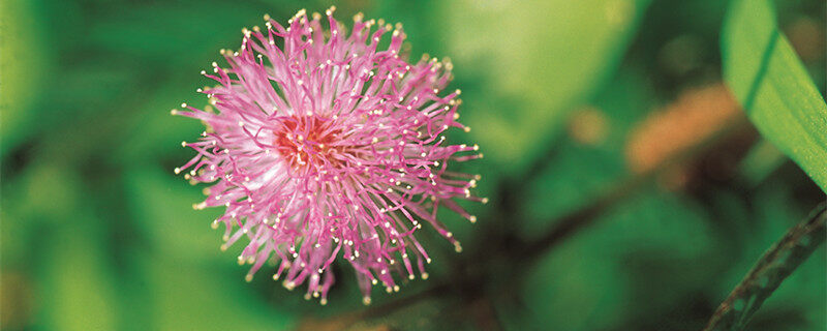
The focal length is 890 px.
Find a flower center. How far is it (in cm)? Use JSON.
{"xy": [309, 142], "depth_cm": 6.0}
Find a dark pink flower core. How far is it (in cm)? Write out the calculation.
Location: (328, 151)
Endpoints: (222, 52), (458, 250)
Size in pixels = sqrt((458 - 222)^2 + (250 - 52)^2) = 308 px
Physical size: about 2.1 cm
Distance = focal length * physical size / size in pixels = 890 * 2.1 / 308 = 6.1 cm
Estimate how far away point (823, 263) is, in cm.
7.3
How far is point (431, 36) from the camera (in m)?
0.073
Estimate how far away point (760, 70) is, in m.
0.058
